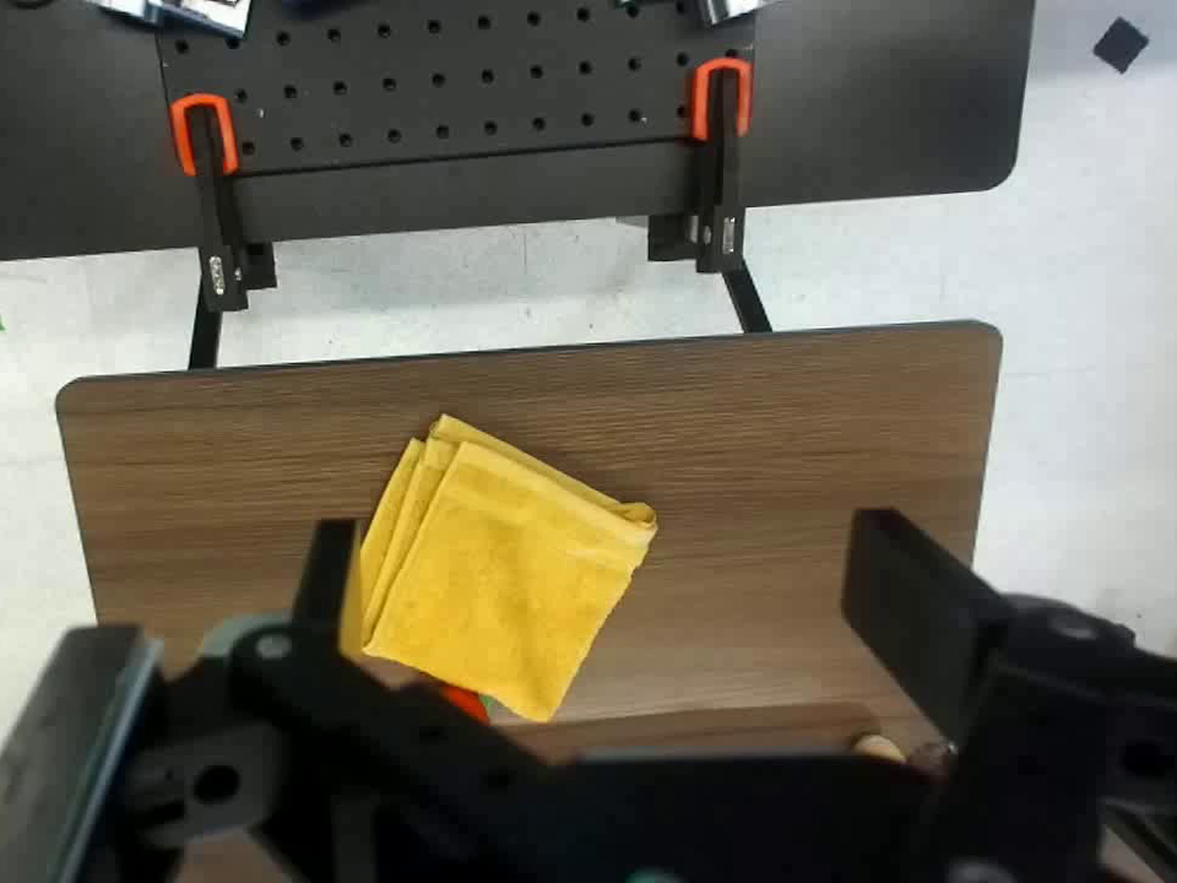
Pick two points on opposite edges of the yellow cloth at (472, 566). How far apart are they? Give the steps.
True span ~ 17.7 cm
Edges: (371, 521), (600, 625)
Span in the image = sqrt((600 - 371)**2 + (625 - 521)**2) = 252 px
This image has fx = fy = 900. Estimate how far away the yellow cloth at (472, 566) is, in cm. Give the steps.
Depth = focal length * true span / span in the image = 900 * 17.7 / 252 = 63.2 cm
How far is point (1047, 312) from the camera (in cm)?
131.7
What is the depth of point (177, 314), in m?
1.297
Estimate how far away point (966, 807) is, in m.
0.077
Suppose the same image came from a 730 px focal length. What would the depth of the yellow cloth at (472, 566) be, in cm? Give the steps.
Depth = focal length * true span / span in the image = 730 * 17.7 / 252 = 51.3 cm
